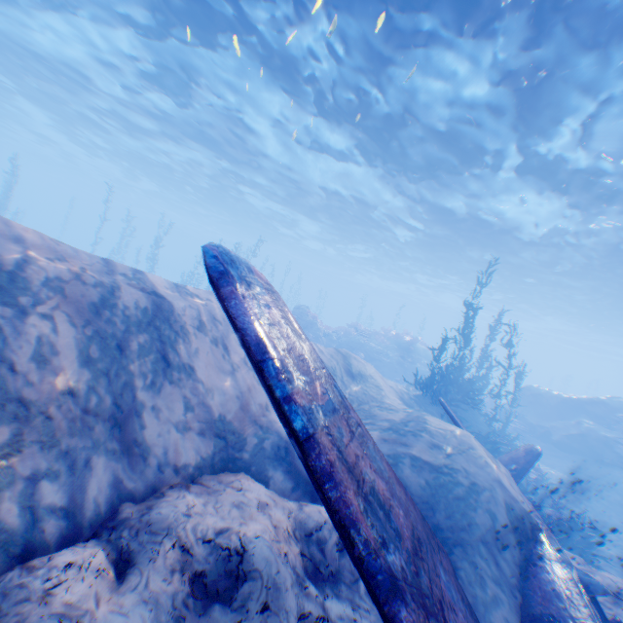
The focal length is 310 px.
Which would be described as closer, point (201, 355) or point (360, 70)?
point (201, 355)

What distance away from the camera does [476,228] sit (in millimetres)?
21625

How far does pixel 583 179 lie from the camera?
13344 mm

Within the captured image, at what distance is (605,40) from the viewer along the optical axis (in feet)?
26.5

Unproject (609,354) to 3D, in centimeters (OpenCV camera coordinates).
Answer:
(4858, 705, 5072)

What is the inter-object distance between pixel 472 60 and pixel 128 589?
1417 centimetres

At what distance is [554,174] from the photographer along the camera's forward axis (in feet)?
44.9

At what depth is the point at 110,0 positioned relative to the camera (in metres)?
12.6

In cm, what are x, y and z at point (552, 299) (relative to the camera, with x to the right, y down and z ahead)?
(2458, -124, 3178)

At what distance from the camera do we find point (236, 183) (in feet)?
99.2

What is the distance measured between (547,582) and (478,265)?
1130 inches

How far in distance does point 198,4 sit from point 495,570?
58.6 ft

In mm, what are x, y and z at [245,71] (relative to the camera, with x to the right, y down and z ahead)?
(-2953, -10784, 14000)

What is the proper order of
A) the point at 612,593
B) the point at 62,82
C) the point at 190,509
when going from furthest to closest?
the point at 62,82, the point at 612,593, the point at 190,509

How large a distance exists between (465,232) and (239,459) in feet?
77.0

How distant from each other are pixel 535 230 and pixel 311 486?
21209 mm

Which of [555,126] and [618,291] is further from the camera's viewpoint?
[618,291]

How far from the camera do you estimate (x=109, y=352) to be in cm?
402

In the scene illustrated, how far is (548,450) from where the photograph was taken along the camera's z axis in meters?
17.8

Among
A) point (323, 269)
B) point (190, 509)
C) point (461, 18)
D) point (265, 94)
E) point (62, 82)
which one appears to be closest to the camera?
point (190, 509)

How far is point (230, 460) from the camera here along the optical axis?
4621 mm

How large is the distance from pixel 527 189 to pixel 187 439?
1831 centimetres

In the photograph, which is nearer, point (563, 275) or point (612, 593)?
point (612, 593)
